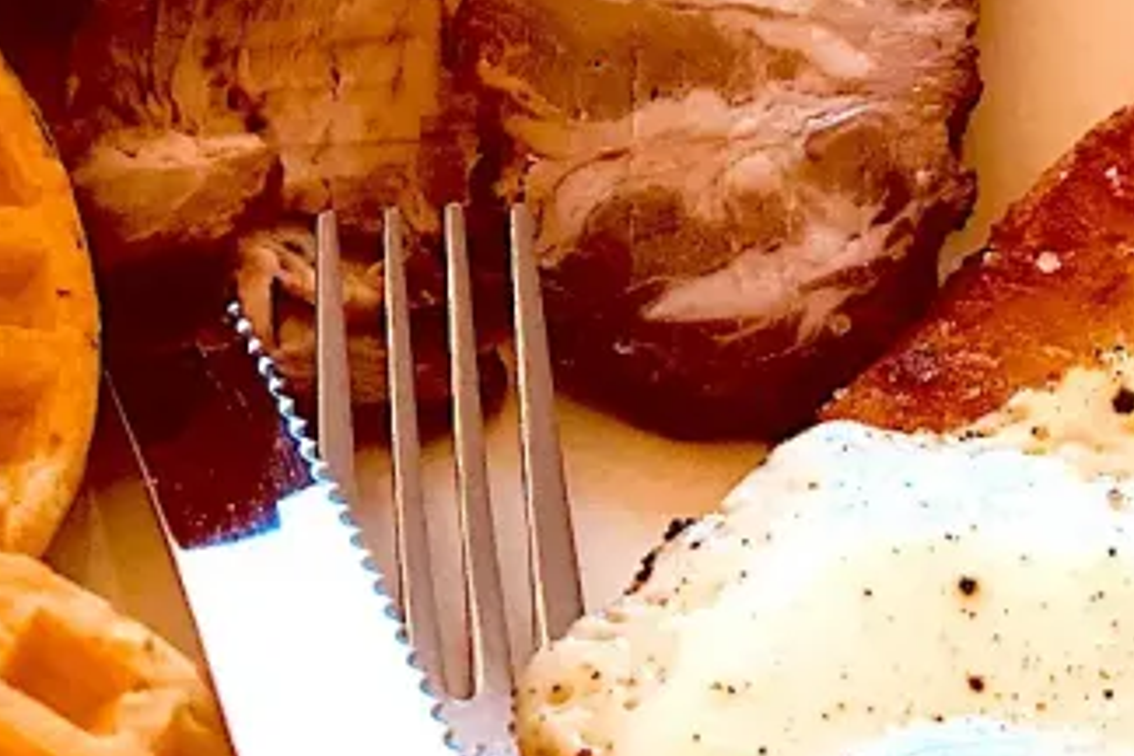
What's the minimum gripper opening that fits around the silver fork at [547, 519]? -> About 2.0 centimetres.
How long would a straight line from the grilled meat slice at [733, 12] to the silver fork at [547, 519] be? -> It's about 5.5 centimetres.
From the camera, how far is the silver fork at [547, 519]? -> About 30.4 centimetres from the camera.
